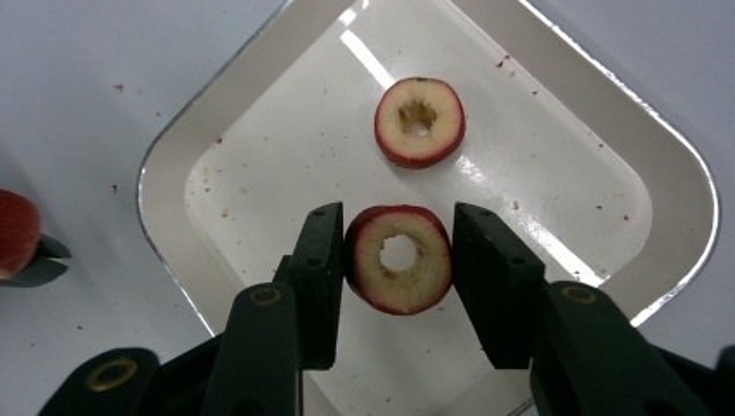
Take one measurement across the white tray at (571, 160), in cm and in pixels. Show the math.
Real size ≈ 18.1 cm
Edge pixels: (142, 168), (696, 157)
Apparent size = √((696 − 142)² + (168 − 157)²) = 554 px
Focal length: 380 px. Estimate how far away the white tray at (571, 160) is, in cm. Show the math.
Distance = focal length × real size ÷ apparent size = 380 × 18.1 ÷ 554 = 12.4 cm
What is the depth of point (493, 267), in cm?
7.5
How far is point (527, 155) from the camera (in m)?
0.126
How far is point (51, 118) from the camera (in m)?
0.181
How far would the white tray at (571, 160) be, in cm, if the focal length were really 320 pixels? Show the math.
Distance = focal length × real size ÷ apparent size = 320 × 18.1 ÷ 554 = 10.5 cm
